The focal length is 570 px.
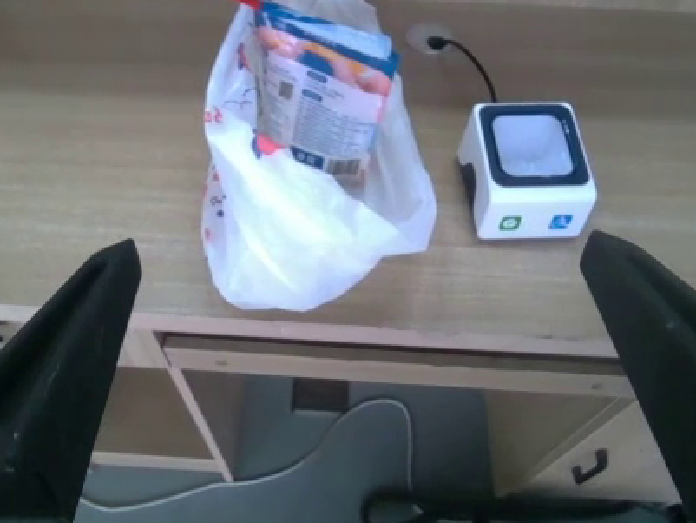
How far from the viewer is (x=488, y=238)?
507 mm

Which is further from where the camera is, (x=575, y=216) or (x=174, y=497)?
(x=174, y=497)

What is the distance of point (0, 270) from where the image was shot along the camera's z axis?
453 millimetres

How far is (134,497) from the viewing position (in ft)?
3.250

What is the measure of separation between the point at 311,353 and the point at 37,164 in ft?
1.022

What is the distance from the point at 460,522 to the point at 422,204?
754 millimetres

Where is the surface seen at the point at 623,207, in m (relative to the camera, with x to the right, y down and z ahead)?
(0.244, -0.047, 0.540)

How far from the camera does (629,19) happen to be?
714mm

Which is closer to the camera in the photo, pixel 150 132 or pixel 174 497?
pixel 150 132

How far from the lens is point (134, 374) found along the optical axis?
99.3cm

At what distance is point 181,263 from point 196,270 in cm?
1.5

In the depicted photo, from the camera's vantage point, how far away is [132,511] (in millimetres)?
978

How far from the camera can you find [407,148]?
1.609 feet

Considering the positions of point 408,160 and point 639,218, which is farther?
point 639,218

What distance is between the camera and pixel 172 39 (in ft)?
2.115

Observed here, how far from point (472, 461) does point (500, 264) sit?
687mm

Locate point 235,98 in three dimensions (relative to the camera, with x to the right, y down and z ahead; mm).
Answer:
(-85, -120, 427)

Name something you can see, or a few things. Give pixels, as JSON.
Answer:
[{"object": "bag", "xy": [306, 148]}]
